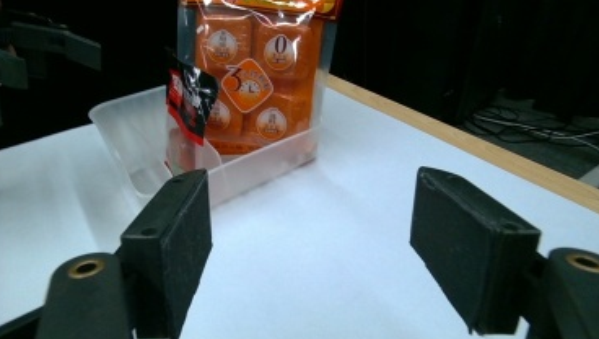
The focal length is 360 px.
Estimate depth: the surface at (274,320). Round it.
About 27 cm.
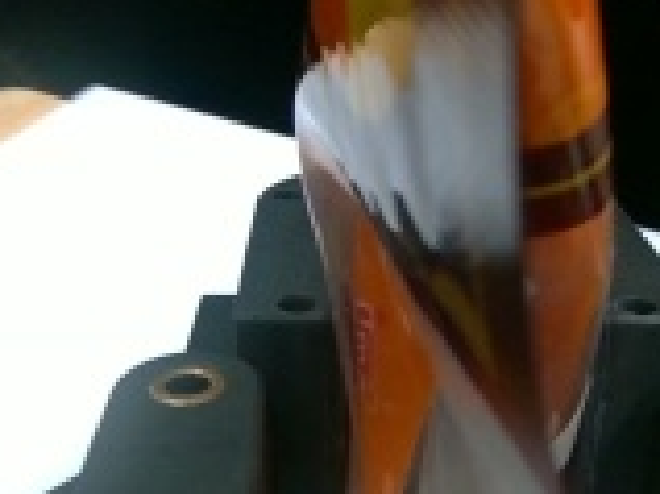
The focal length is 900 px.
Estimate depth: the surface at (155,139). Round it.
About 58 cm.
